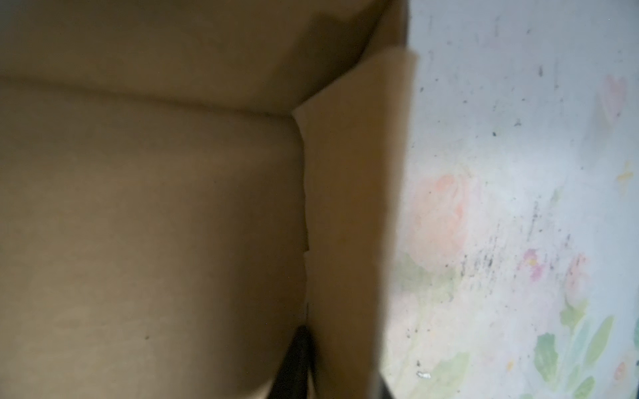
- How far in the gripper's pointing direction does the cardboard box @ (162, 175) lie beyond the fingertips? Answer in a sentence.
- The along-axis distance from the fingertips to the cardboard box works out to 0.9 cm.
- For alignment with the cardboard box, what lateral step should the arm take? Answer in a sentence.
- Taken left-right from the claw, the cardboard box is located 5.2 cm to the left.
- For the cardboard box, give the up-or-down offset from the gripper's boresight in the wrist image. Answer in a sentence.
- For the arm to point straight at the cardboard box, its up/down shift in the gripper's own frame is 6.4 cm up.
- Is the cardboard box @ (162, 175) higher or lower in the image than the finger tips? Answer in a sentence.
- In the image, the cardboard box @ (162, 175) appears higher than the finger tips.
